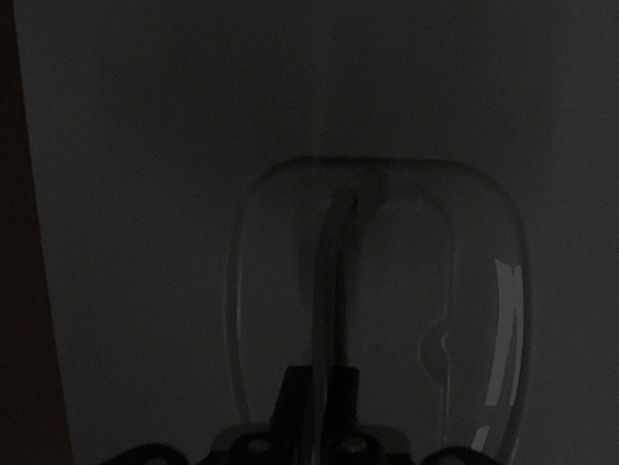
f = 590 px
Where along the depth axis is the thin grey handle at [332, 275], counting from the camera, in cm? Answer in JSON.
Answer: {"answer_cm": 17.9}
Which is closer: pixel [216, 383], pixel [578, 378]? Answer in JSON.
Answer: {"answer": "pixel [578, 378]"}
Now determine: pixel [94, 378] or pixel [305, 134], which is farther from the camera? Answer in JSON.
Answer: {"answer": "pixel [94, 378]"}
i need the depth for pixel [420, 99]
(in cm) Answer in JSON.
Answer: {"answer_cm": 21.9}
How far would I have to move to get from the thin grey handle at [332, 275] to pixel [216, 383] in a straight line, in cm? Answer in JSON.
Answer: {"answer_cm": 11.7}
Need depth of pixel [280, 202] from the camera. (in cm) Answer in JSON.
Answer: {"answer_cm": 24.7}
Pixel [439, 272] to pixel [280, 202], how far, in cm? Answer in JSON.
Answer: {"answer_cm": 7.2}
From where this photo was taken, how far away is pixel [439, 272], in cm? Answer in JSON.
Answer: {"answer_cm": 23.8}
